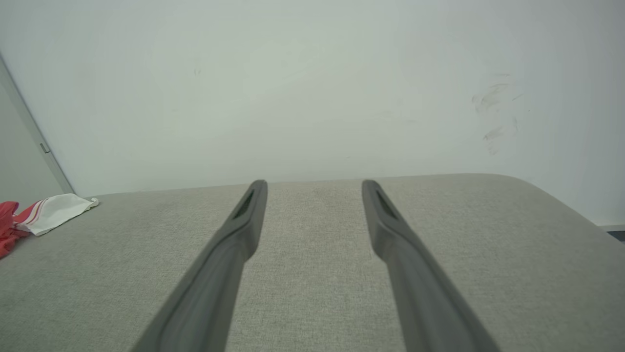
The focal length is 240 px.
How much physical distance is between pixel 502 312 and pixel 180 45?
80.8 centimetres

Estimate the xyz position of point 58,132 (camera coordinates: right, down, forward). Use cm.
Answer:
(-87.4, -14.1, 78.3)

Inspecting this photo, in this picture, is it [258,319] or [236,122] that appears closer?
[258,319]

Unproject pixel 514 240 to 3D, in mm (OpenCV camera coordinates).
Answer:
(256, 85, 289)

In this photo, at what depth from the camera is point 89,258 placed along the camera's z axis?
336 millimetres

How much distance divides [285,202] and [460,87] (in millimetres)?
509

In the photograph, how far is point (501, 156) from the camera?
2.049 ft

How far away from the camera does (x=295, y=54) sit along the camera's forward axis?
0.592m

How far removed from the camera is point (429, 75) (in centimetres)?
57.1

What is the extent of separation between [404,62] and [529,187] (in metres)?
0.372

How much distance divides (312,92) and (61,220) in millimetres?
622

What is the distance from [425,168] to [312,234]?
1.556 ft

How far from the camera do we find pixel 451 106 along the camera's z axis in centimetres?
59.3

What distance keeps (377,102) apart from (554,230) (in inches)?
17.08

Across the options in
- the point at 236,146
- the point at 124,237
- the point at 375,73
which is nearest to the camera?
the point at 124,237

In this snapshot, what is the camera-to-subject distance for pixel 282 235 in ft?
1.096

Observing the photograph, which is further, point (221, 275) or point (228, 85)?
point (228, 85)

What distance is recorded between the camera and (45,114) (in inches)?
29.97

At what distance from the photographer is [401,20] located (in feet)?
1.753

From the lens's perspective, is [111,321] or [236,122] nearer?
[111,321]

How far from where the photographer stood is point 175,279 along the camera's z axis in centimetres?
28.3

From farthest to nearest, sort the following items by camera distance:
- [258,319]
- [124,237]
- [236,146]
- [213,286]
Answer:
[236,146], [124,237], [258,319], [213,286]

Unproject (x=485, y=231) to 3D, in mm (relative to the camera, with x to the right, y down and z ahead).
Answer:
(229, 77, 306)
